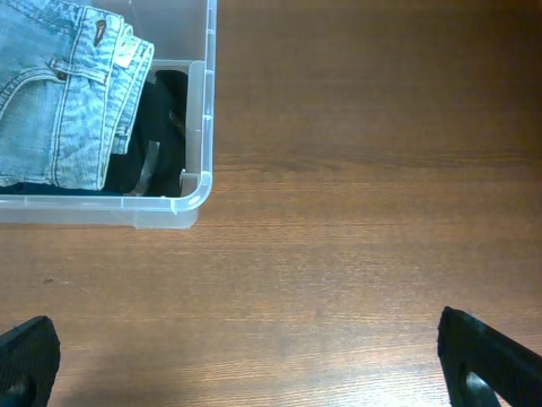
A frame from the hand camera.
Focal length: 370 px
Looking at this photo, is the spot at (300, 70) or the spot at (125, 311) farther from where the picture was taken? the spot at (300, 70)
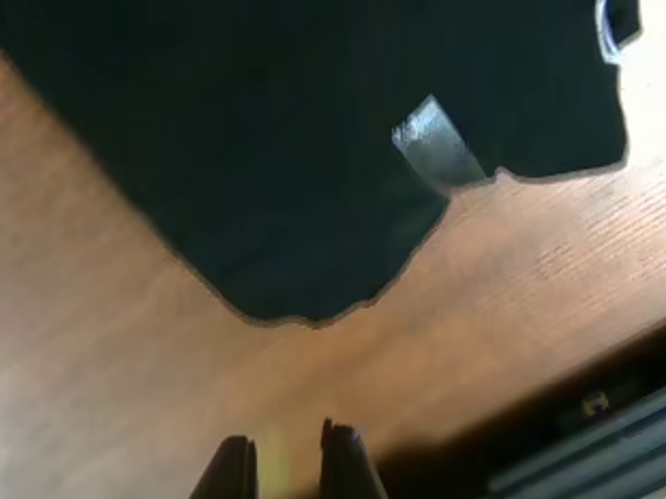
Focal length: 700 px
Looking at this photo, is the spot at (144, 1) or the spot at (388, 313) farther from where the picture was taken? the spot at (388, 313)
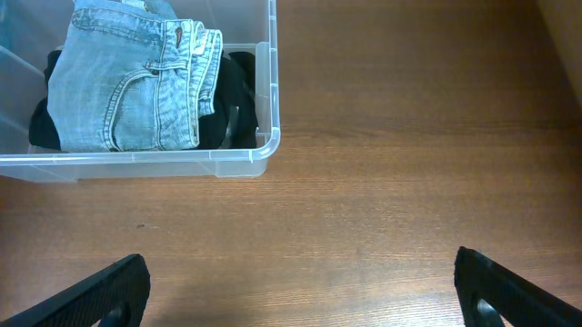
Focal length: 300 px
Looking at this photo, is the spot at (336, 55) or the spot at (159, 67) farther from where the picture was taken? the spot at (336, 55)
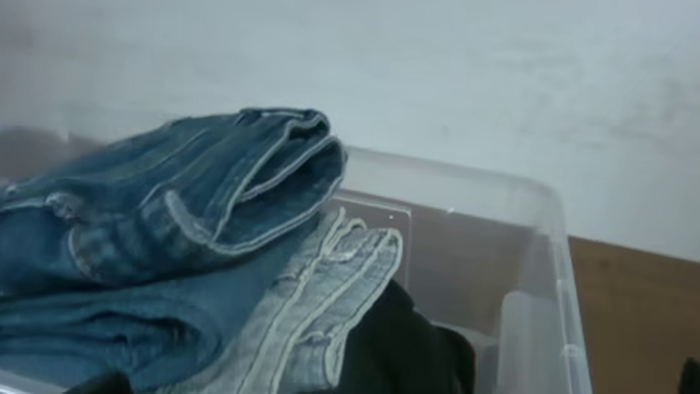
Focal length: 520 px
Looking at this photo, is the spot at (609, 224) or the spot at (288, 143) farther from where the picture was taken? the spot at (609, 224)
